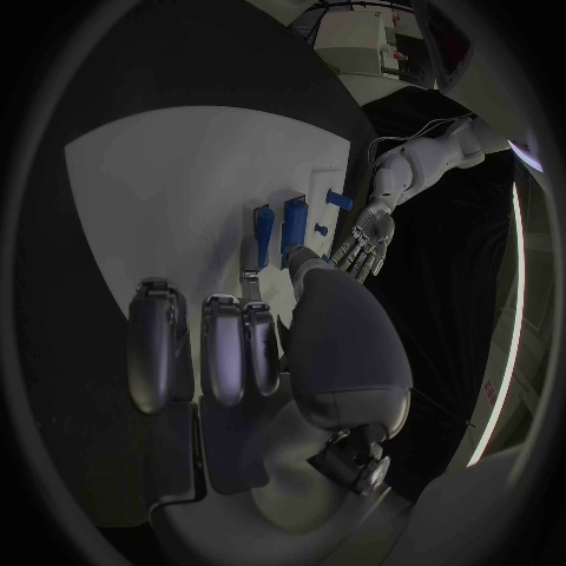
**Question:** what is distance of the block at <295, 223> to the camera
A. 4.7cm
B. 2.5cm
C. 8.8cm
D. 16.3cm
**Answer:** D

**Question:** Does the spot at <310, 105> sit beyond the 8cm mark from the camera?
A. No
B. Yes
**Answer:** B

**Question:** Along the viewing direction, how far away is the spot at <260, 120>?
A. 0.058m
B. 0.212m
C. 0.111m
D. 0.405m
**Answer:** C

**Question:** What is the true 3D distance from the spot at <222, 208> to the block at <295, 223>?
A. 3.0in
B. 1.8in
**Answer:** A

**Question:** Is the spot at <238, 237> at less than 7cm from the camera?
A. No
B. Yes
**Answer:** A

